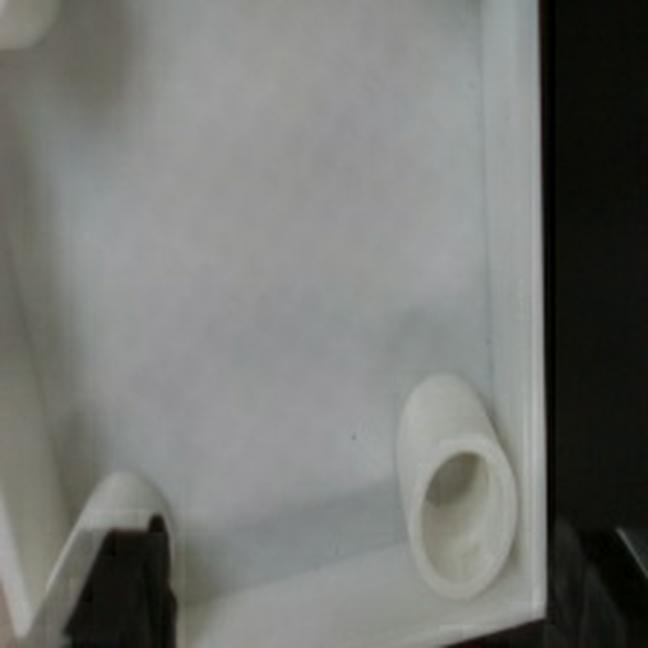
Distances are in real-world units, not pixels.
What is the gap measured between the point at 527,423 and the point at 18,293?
0.16 metres

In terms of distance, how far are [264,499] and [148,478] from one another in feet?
0.13

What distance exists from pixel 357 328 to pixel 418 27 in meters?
0.06

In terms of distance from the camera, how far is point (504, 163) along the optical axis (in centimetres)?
13.2

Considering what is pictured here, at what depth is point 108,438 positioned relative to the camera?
15.5cm

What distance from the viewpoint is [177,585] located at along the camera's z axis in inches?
6.54

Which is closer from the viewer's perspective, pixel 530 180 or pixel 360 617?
pixel 530 180

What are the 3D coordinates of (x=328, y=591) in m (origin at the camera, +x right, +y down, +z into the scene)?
(0.000, 0.053, 0.159)

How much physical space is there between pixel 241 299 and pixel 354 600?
6.8 cm

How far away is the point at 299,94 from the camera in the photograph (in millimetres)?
137

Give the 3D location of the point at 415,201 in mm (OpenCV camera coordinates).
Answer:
(27, -21, 144)

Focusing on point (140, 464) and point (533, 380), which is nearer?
point (533, 380)

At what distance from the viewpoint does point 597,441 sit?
6.62 inches

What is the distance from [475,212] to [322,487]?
0.241 ft

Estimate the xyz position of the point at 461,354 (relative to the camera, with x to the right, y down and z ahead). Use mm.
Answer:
(44, 7, 153)

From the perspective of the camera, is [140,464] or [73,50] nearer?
[73,50]

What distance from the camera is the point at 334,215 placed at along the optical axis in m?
0.14

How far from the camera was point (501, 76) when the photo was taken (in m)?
0.13

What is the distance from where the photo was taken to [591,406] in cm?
16.5

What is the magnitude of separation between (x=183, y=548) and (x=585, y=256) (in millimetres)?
150

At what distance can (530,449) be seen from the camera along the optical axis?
13.5 centimetres
